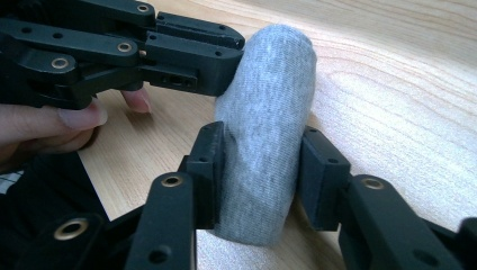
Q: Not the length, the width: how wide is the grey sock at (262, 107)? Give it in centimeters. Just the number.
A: 2.7
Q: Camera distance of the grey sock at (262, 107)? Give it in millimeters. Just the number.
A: 80
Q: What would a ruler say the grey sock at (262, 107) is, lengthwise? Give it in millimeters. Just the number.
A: 73
